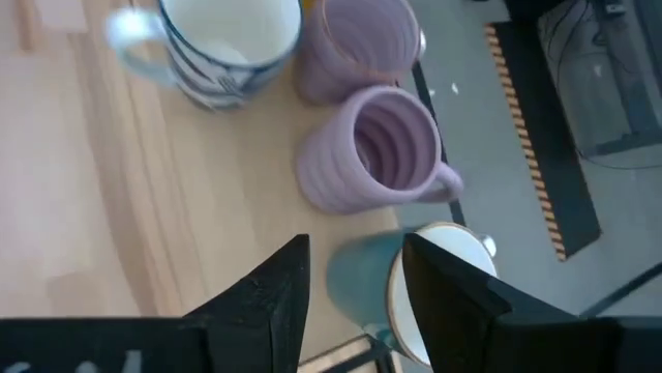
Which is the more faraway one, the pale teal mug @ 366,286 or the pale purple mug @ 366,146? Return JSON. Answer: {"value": "pale purple mug"}
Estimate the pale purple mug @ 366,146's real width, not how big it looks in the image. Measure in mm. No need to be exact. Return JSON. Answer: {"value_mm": 82}
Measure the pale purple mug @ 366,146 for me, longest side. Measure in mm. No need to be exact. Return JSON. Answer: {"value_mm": 119}
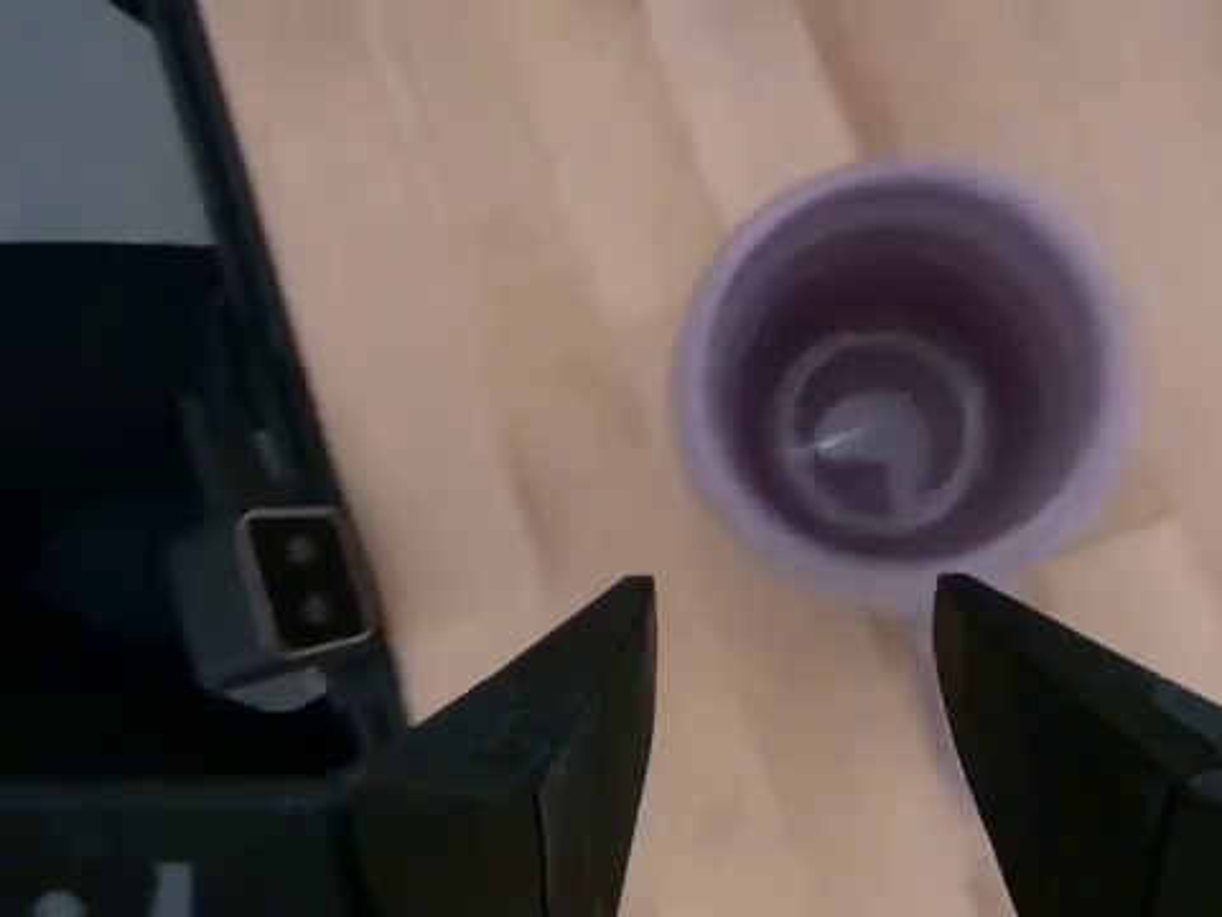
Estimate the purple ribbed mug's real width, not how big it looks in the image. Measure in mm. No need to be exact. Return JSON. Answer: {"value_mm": 78}
